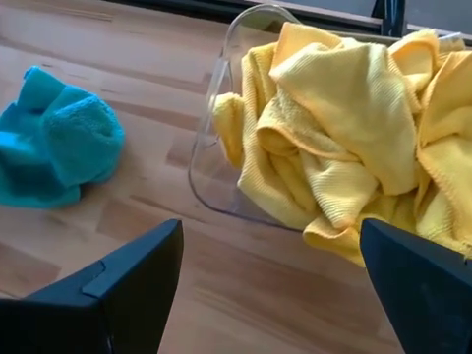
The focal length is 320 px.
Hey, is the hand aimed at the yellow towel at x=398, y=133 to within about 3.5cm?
No

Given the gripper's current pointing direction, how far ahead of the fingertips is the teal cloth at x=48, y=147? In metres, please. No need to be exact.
Approx. 0.19m

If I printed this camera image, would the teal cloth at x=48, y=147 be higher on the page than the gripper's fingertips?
Yes

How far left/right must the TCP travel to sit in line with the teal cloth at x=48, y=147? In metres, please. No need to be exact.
Left by 0.19m

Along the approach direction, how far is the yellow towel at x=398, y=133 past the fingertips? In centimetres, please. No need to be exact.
Approx. 10cm

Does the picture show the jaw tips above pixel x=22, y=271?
Yes

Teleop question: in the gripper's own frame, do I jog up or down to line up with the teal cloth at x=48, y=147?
Down

